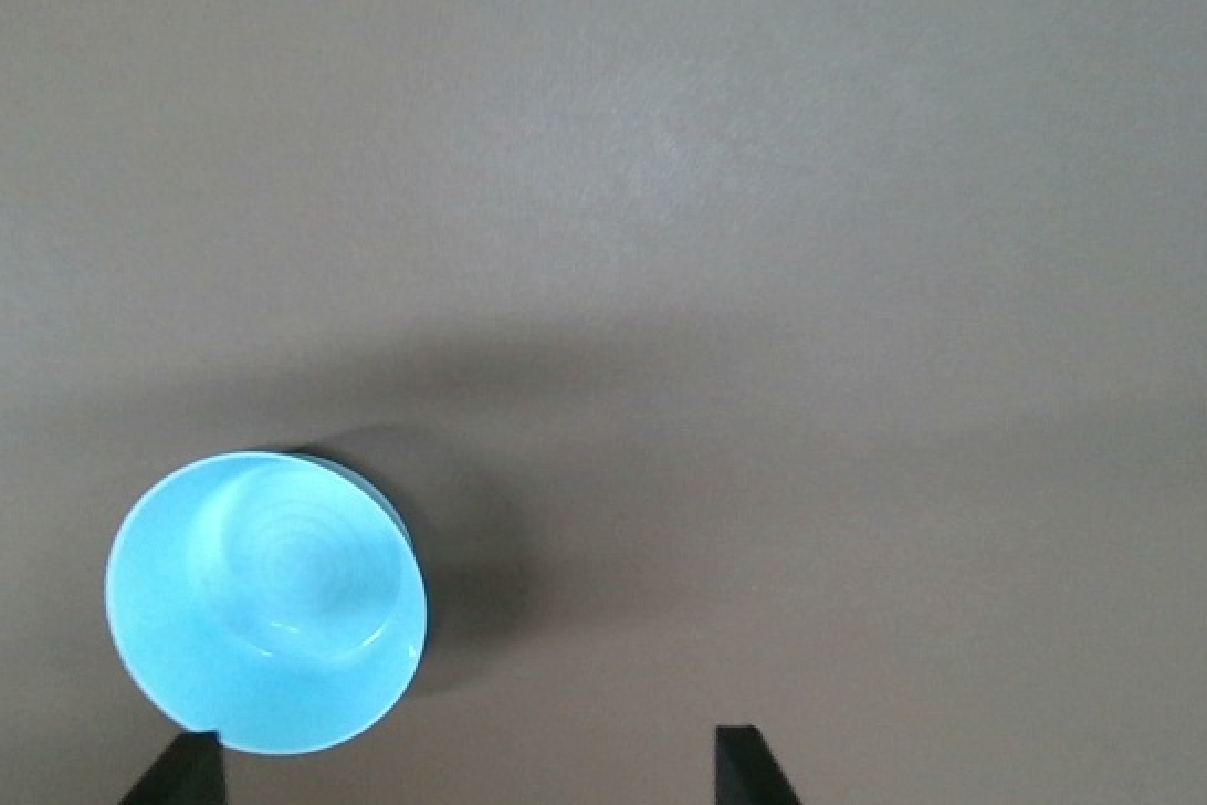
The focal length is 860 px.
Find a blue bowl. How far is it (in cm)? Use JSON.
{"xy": [264, 582], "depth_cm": 36.3}
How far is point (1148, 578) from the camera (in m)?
0.352
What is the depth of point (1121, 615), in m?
0.356
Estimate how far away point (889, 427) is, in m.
0.343
